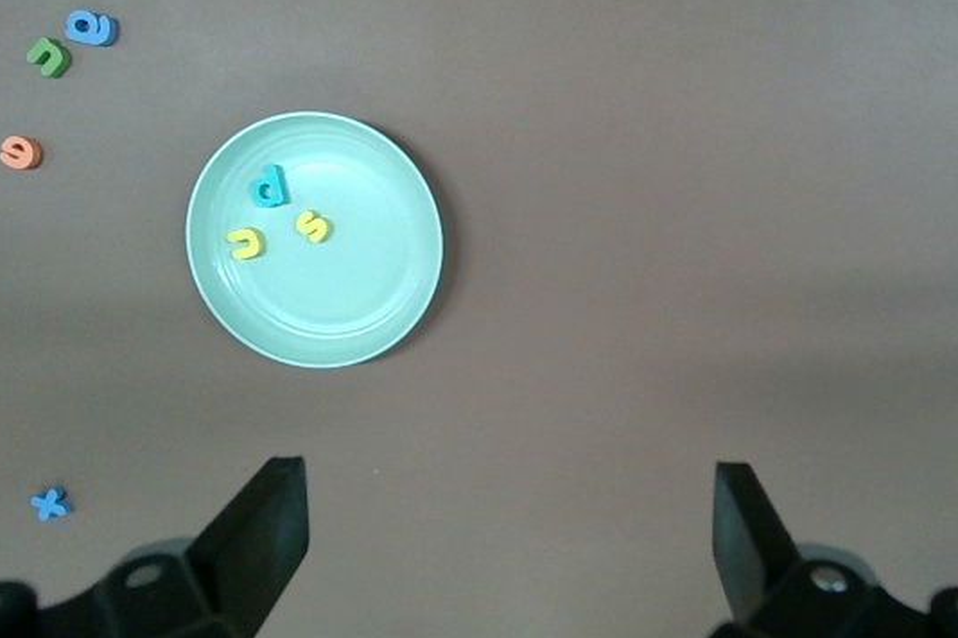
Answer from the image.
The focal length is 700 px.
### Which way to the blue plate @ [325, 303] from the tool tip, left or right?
The blue plate @ [325, 303]? left.

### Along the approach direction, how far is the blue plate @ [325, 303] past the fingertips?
Estimated 38.8 centimetres.

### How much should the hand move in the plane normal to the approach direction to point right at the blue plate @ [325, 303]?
It's 17.4 centimetres left and 4.8 centimetres down in the gripper's frame.

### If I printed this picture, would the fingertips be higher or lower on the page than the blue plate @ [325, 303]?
The fingertips are lower in the picture.

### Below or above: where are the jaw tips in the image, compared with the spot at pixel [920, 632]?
The jaw tips appear above the spot at pixel [920, 632] in the image.

